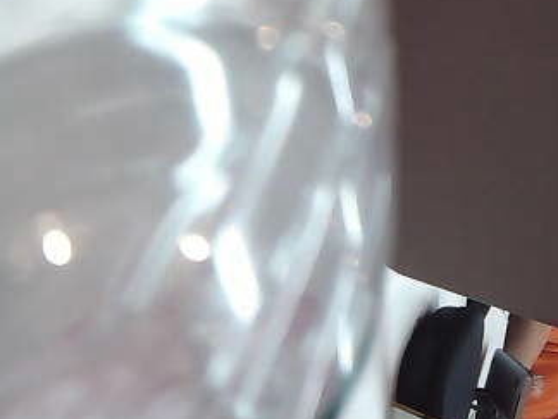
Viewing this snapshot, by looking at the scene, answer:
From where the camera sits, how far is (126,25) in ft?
1.003

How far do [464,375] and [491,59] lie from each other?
50.0 cm

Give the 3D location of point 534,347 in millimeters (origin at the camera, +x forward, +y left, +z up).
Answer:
(1649, -518, -278)

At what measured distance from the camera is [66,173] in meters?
0.282

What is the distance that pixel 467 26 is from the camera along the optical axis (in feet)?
1.520

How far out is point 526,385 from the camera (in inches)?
44.88

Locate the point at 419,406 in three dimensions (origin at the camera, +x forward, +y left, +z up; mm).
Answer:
(855, -147, -206)

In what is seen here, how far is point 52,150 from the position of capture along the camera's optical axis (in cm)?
27.6

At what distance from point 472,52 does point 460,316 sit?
0.477 metres

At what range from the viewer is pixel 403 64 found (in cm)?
49.7

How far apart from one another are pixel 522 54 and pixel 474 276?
0.536 ft

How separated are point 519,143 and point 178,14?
9.73 inches

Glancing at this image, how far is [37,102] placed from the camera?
0.890 feet

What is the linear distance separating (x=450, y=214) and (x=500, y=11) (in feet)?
0.473

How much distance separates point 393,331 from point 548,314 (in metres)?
0.288

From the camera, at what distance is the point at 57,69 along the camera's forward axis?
27.9 cm

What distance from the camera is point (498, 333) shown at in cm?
134.4

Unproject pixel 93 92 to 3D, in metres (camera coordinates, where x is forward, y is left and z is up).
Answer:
(0.292, 0.070, 0.044)
